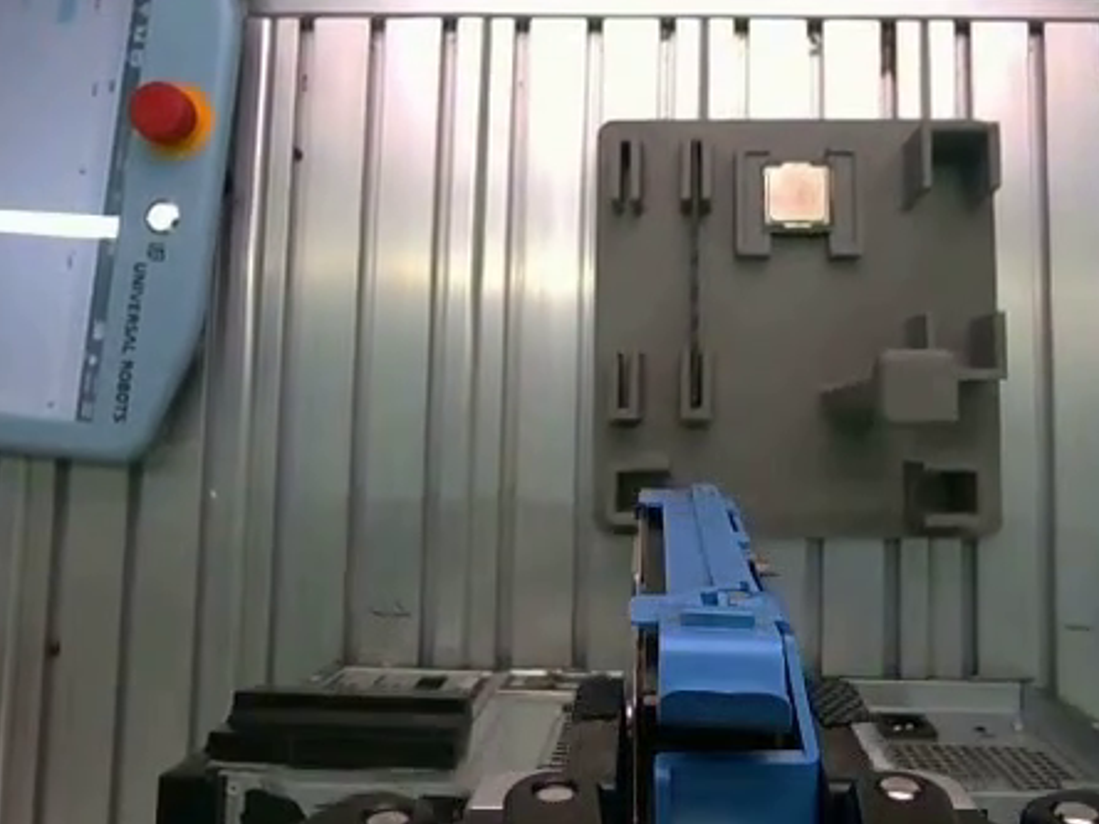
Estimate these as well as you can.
### If the wrist rolled 180 degrees so the camera is upside down, would the teach pendant show up to the right or left of the disk?
right

### Claim one: the chip seen at [793, 196] sits left of the teach pendant. Claim two: the chip seen at [793, 196] sits right of the teach pendant. Which claim is true, the second claim or the first claim?
the second claim

### Relative to the chip seen at [793, 196], is the camera's pointing error a rightward one?
no

### To get the disk out of the picture by the longest sideways route, do I slide it right or left?
left

### Suppose the lens is sharp at the distance of the teach pendant. Is the disk blurry from being behind the focus or in front of the focus?
in front of the focus

